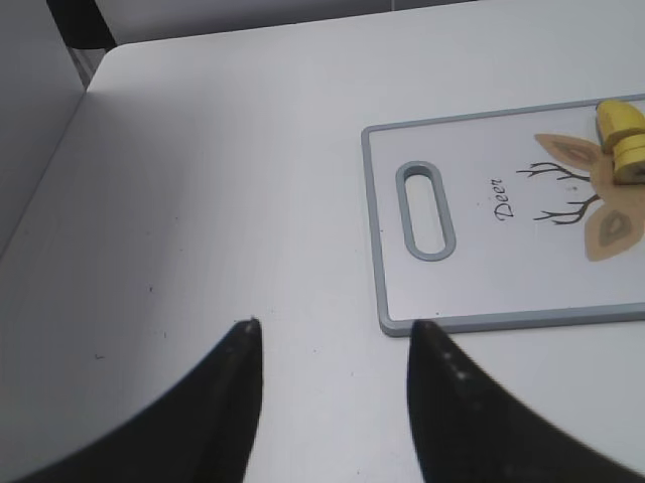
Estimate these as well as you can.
Operator: How far does the TCP still need to travel forward to reach the level of the handle at (415,168)? A rough figure will do.
Robot: Approximately 13 inches.
Operator: Find the left/right offset of the handle at (415,168) relative to the tips of the gripper. A rough figure will do.
Robot: Right 3 inches.
